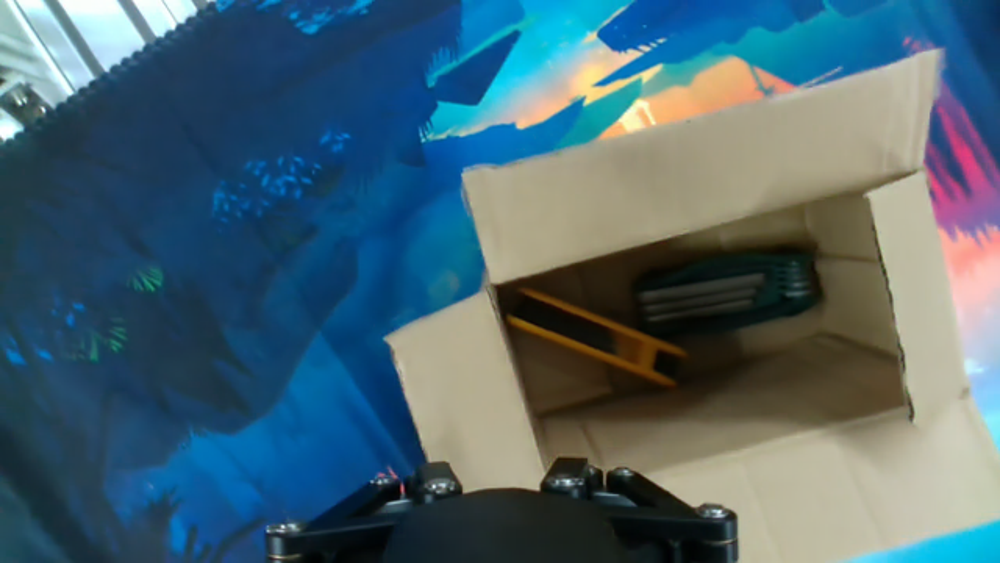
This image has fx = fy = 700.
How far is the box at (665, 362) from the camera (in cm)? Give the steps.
True size ≈ 24.8 cm
Opposite edges: (418, 426), (949, 290)
Size in pixels = √((949 - 418)² + (426 - 290)²) = 548 px
Depth = focal length · true size / size in pixels = 700 · 24.8 / 548 = 31.7 cm
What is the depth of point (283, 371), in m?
0.469
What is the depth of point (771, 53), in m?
0.458
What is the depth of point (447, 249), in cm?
46.4
